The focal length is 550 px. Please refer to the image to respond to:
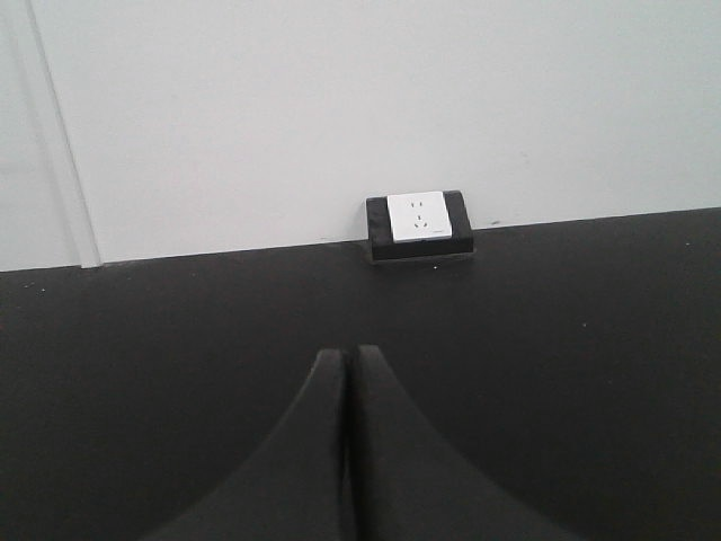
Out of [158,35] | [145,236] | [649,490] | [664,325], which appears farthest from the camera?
[145,236]

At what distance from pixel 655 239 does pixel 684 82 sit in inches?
9.13

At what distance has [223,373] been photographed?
0.557m

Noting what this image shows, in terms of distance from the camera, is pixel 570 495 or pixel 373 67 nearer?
pixel 570 495

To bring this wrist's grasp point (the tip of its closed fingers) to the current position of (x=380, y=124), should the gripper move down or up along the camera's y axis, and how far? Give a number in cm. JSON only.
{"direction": "up", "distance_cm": 20.6}

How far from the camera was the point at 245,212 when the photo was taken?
0.846 metres

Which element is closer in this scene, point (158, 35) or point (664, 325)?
point (664, 325)

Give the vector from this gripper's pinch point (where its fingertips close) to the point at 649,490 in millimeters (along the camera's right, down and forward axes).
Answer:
(207, 138, 260)

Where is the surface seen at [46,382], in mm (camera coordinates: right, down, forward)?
(-306, 140, 568)

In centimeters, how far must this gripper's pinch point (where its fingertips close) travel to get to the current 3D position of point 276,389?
42.5

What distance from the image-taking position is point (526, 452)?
1.394ft

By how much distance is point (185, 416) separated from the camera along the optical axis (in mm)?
500

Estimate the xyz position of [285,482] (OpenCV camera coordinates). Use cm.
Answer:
(-0.8, 2.9, 6.9)

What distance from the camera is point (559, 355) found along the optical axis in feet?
1.765

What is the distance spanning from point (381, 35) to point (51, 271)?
23.56 inches

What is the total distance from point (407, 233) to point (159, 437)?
0.434m

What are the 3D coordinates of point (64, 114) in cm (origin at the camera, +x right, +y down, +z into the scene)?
(-39.4, -18.3, 77.7)

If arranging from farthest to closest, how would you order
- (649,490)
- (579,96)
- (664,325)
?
1. (579,96)
2. (664,325)
3. (649,490)

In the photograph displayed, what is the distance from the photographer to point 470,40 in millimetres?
762

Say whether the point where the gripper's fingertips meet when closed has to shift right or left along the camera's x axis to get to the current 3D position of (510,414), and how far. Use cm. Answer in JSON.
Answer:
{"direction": "right", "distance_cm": 13.7}

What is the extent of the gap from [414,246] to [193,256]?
0.341 m

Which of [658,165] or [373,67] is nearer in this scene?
[373,67]

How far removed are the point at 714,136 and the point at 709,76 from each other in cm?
9.3

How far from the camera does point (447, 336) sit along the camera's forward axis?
586mm

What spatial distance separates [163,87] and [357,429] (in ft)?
2.493

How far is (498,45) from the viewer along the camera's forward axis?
76.6 cm

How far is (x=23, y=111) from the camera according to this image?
77.1 centimetres
